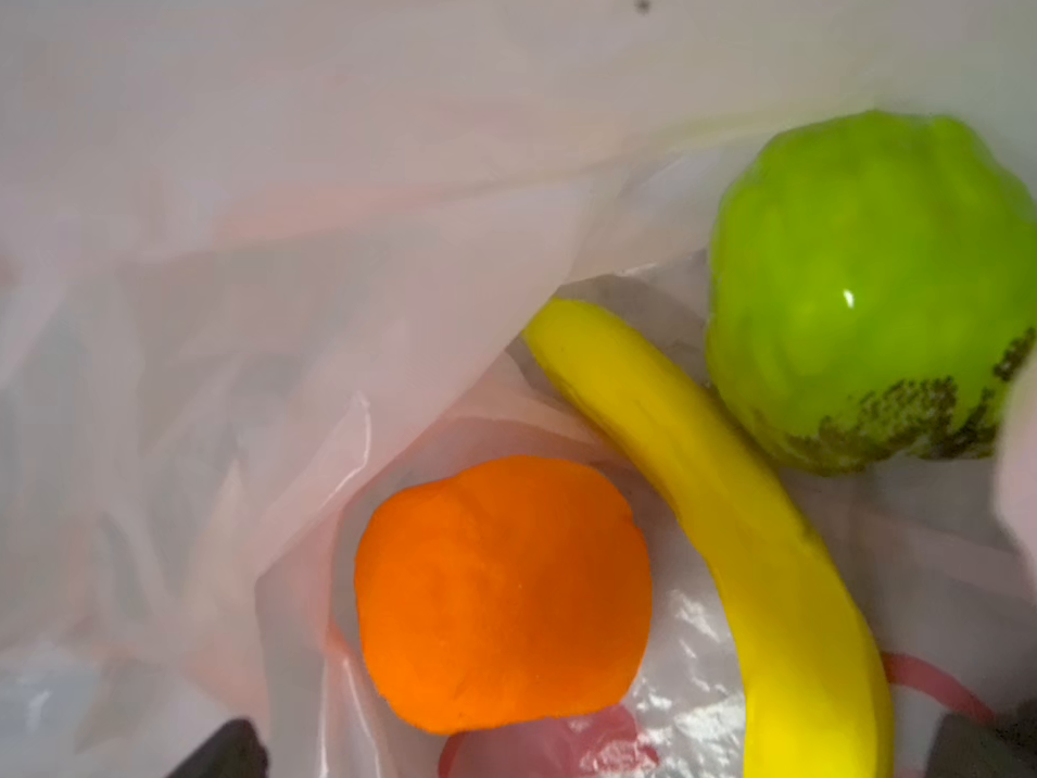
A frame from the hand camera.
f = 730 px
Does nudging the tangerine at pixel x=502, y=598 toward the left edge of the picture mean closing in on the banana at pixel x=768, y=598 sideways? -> no
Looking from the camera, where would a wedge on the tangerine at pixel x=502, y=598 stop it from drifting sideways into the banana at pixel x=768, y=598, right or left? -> right
